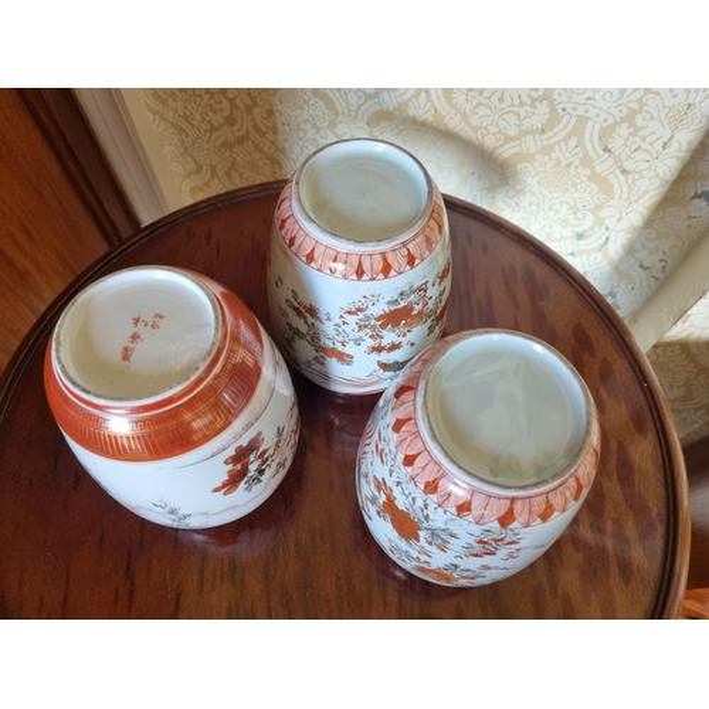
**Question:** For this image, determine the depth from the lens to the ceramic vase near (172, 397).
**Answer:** 484 millimeters

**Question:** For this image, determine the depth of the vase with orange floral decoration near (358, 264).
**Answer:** 541 millimeters

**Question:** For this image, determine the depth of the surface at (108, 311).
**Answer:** 519 millimeters

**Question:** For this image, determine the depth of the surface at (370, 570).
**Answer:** 599 millimeters

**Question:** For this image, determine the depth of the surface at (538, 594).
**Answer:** 595 millimeters

